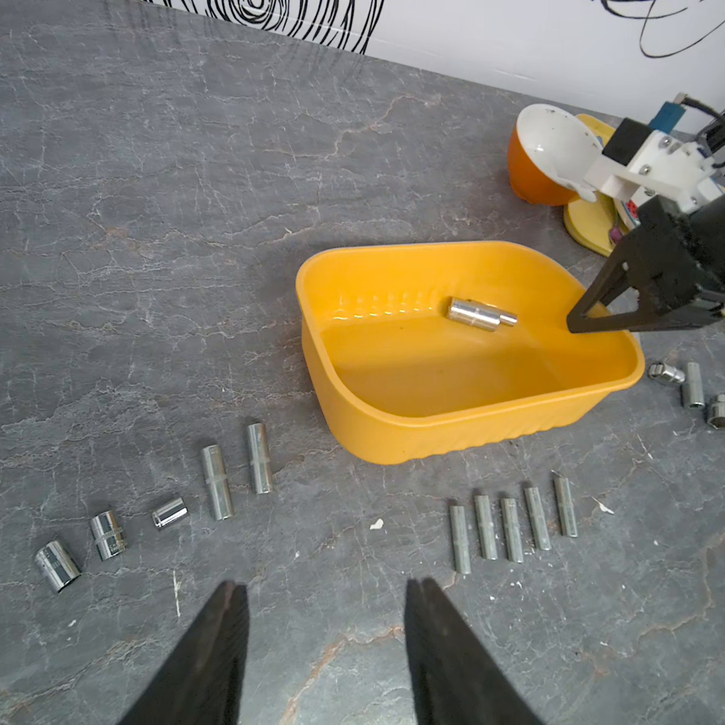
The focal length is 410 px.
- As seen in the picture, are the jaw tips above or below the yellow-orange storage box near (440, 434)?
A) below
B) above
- A
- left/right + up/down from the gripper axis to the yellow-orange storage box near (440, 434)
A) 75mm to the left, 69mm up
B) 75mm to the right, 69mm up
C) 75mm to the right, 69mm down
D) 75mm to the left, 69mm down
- C
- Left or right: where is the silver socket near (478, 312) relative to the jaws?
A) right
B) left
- A
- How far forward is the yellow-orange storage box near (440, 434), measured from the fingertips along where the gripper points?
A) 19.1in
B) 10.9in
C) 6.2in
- C
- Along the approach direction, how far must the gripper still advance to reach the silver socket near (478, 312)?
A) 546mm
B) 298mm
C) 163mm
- B
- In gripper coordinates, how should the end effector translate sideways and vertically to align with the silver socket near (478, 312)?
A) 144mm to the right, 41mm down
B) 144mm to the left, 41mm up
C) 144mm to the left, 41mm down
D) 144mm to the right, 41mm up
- A
